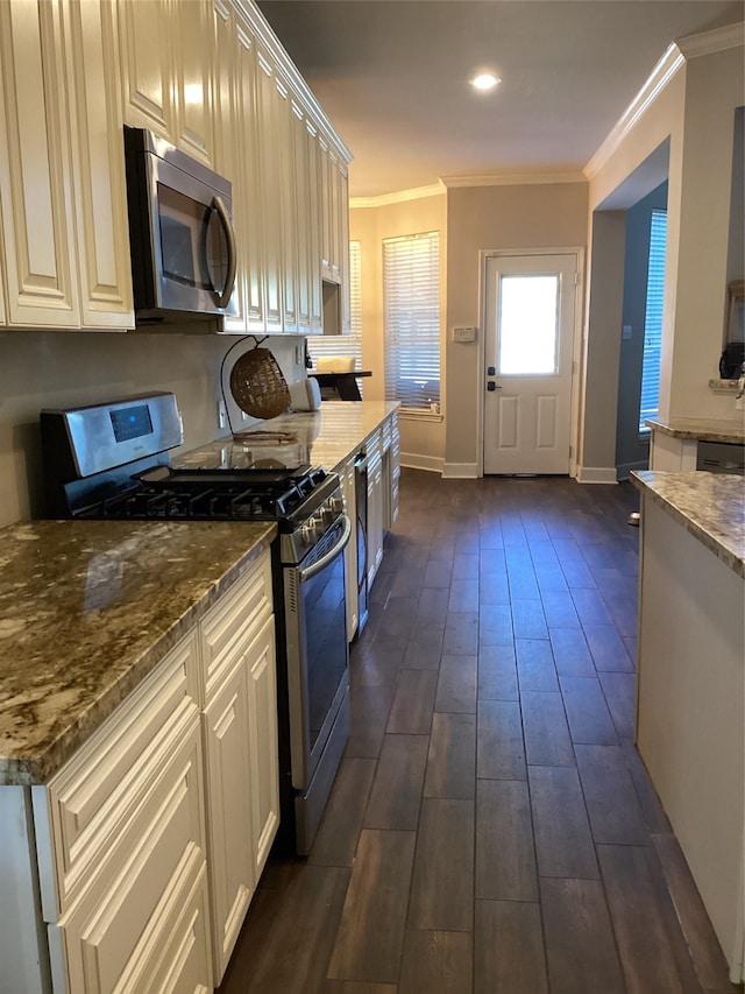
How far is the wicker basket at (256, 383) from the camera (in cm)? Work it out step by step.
Endpoints: (260, 345), (260, 419)
Physical size ≈ 32.2 cm
Size in pixels = 419 − 345 = 74 px
Focal length ≈ 770 px
Distance = focal length × physical size ÷ size in pixels = 770 × 32.2 ÷ 74 = 335.1 cm
